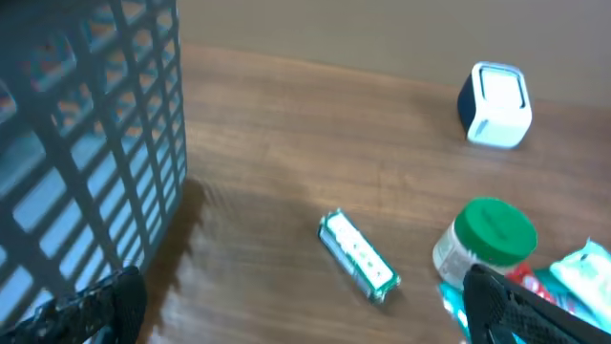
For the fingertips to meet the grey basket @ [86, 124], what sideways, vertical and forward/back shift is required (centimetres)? 10.9 cm to the left, 2.6 cm up and 7.6 cm forward, relative to the hand.
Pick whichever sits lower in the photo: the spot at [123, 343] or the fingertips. In the photo, the spot at [123, 343] appears lower than the fingertips.
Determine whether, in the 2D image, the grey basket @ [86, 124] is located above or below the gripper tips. In the 2D image, the grey basket @ [86, 124] is above the gripper tips.
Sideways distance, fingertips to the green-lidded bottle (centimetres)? Roughly 16.1 cm to the right for the green-lidded bottle.
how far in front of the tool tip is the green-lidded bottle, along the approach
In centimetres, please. That'd be 15.1 cm.
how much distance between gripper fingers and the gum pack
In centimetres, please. Looks like 22.9 cm.
